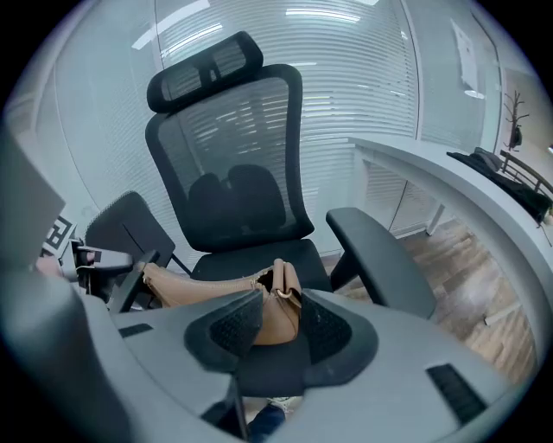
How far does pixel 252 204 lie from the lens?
0.393m

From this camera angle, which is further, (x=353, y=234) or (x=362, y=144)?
(x=362, y=144)

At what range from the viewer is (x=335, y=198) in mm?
615

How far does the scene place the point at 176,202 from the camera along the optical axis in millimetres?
379

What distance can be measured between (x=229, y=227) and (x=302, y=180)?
37.0cm

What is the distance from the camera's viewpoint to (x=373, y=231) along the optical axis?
0.623ft

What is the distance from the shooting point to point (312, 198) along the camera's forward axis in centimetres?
61.6

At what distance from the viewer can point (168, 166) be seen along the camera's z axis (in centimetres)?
34.5

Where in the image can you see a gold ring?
(279,292)

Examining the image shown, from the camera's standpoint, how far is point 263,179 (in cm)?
35.9

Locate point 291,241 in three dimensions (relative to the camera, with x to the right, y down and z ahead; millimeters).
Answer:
(54, 70, 483)

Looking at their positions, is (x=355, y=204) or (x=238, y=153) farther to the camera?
(x=355, y=204)

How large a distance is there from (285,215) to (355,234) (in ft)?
0.788

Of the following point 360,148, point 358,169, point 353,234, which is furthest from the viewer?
point 358,169

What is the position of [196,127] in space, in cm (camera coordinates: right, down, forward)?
(-24.3, -28.8, 30.3)

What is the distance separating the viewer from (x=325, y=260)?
83.2cm

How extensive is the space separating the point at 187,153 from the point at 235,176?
0.184m

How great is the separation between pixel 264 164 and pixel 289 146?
8.5cm
